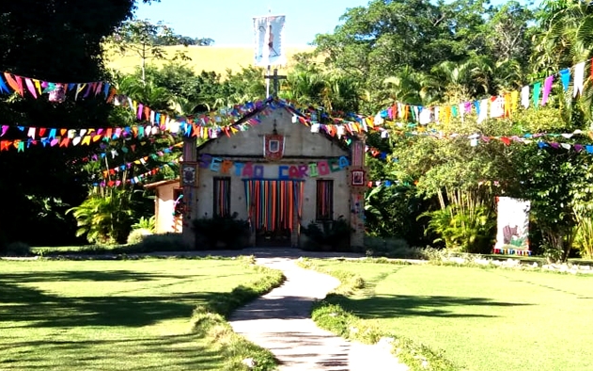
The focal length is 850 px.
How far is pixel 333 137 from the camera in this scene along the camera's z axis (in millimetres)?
30187

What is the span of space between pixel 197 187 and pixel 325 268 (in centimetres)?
901

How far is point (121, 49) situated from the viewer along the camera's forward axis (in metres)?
37.6

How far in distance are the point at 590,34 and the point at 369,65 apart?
34574 mm

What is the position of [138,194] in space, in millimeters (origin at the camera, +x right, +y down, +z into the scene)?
(-7130, 403, 38358)

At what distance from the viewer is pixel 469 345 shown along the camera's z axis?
1031cm

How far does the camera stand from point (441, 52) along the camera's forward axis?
54.3 m

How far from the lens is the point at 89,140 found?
24.7 m

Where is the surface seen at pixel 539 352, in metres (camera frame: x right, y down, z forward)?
(2.81, 1.92, 9.87)

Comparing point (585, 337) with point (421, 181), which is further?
point (421, 181)

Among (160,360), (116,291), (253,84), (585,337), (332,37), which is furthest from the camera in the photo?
(332,37)

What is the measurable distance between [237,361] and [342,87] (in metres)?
33.3

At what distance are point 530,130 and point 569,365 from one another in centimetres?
2212

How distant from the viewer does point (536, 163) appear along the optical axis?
28.5 meters

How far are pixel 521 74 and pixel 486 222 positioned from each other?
16.6 m

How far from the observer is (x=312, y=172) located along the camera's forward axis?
3005cm

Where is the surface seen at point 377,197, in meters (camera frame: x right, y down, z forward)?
(3.44, 0.50, 36.37)

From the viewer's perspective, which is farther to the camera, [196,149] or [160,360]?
[196,149]

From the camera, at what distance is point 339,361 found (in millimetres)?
9378

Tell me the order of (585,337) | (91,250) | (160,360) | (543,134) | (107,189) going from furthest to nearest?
(107,189)
(91,250)
(543,134)
(585,337)
(160,360)

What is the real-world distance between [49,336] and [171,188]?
80.0ft

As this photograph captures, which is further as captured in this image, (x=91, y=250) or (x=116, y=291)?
(x=91, y=250)

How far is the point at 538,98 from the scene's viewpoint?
15.3 metres
